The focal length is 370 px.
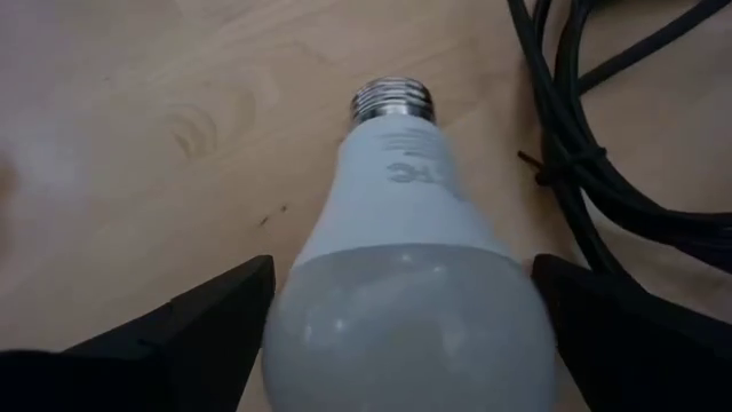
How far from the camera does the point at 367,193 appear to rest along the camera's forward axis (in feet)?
0.242

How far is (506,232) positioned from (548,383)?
0.152 ft

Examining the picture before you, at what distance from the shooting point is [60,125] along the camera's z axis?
11.8cm

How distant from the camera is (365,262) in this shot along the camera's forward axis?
0.061m

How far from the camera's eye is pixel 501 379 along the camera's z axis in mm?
57

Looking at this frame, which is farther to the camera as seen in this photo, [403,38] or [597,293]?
[403,38]

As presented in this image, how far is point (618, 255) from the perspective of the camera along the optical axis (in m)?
0.098

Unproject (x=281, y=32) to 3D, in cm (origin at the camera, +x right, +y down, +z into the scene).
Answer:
(-2.8, -5.7, 11.9)

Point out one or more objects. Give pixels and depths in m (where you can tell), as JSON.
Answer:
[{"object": "white lightbulb", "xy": [399, 285], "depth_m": 0.058}, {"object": "black cord", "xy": [595, 149]}]

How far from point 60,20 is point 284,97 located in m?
0.089

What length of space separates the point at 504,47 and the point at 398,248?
84mm

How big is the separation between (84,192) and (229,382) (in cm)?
7.7

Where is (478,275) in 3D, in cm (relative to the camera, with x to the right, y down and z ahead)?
(1.8, 1.1, 6.1)

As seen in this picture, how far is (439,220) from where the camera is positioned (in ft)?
0.220

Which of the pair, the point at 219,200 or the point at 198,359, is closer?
the point at 198,359

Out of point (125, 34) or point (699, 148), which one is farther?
point (125, 34)

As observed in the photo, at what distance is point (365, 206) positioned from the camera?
0.071 metres

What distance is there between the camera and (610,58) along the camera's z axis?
0.349 feet
